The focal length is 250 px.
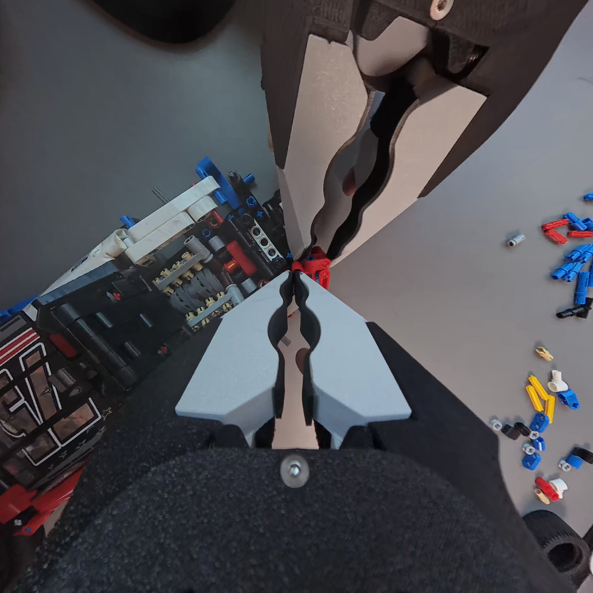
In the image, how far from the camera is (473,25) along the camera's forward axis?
0.071 meters

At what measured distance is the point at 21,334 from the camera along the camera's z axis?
11.1cm

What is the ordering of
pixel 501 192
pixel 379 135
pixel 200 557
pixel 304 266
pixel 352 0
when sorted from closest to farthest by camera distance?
pixel 200 557, pixel 352 0, pixel 379 135, pixel 304 266, pixel 501 192

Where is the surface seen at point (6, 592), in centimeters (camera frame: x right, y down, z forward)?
(-23.1, 23.6, 19.8)

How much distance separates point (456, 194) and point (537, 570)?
0.191 meters

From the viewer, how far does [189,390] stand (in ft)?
0.227

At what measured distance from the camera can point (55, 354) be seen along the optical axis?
11.1 cm

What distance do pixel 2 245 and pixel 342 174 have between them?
0.242m

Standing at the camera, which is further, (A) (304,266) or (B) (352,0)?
(A) (304,266)

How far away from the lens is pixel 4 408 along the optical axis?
0.386 feet

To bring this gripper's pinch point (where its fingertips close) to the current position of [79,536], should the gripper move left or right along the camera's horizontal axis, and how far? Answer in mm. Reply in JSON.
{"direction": "left", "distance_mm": 38}

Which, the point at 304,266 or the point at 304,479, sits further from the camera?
the point at 304,266

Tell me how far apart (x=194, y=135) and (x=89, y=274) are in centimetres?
11.0

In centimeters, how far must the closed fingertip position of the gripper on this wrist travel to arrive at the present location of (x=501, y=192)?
15.6

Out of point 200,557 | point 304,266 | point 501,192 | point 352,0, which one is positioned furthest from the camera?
point 501,192

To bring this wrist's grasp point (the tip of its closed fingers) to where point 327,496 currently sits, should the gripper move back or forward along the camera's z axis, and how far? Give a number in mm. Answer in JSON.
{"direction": "back", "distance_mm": 107}

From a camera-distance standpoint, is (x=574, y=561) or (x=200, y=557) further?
(x=574, y=561)

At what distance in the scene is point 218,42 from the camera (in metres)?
0.156

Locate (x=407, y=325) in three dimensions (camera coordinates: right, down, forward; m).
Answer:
(0.084, 0.022, 0.189)

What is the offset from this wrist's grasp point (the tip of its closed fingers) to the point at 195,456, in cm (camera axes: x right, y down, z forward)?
(-2.1, 4.8, -10.1)

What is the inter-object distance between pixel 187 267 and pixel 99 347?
5.9 centimetres

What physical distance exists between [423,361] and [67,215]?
279mm

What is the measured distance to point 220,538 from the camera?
0.135 ft

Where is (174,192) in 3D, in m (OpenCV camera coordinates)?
(-0.084, -0.071, 0.170)

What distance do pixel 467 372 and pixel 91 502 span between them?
0.230 metres

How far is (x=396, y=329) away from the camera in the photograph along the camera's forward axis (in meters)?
0.190

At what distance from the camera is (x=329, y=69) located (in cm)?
8.0
